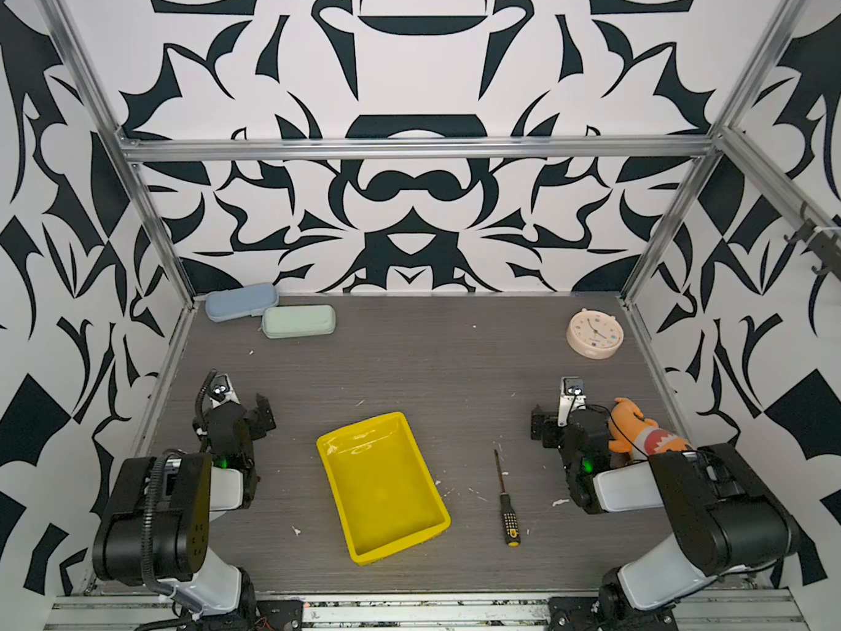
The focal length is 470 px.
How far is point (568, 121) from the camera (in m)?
0.93
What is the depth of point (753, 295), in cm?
86.1
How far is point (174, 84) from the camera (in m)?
0.87
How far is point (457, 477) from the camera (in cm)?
92.2
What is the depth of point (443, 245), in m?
1.16
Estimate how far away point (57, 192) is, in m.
0.79
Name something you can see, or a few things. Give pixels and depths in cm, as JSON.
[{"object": "round beige alarm clock", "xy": [591, 334], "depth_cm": 112.4}, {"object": "blue-grey glasses case", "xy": [220, 305], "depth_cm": 118.3}, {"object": "green glasses case", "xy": [307, 320], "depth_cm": 114.5}, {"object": "yellow plastic bin", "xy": [385, 499], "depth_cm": 91.5}]
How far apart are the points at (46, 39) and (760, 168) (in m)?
1.24
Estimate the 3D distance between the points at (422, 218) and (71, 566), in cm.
98.9
